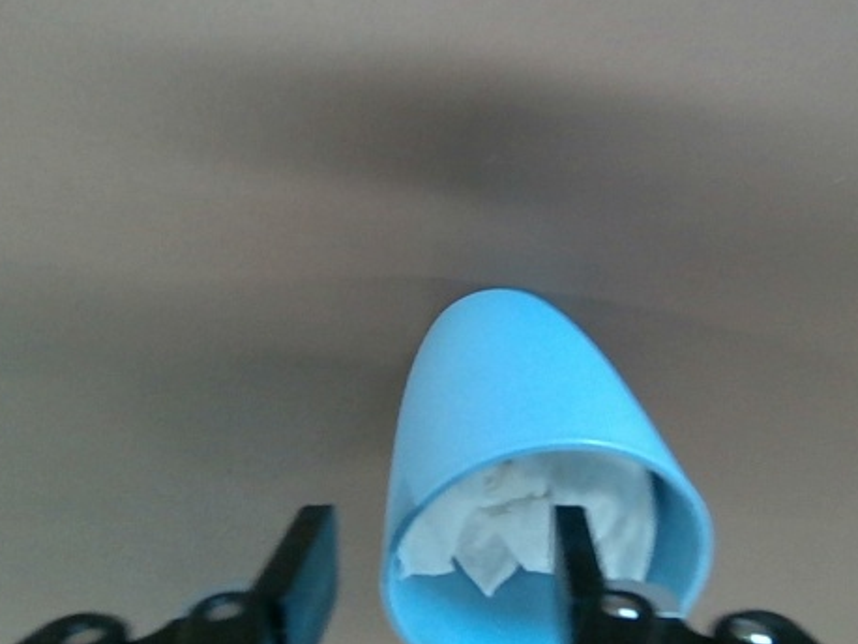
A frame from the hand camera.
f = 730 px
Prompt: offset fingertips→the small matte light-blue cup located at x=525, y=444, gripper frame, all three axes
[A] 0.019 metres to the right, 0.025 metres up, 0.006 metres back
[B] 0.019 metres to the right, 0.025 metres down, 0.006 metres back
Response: A

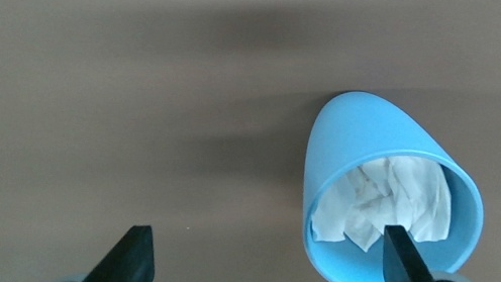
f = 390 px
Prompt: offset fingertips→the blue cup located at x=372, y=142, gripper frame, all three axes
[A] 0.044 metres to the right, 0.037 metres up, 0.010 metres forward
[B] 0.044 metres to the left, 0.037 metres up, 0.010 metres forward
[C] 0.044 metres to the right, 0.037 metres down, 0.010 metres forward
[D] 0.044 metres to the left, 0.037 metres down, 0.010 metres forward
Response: A

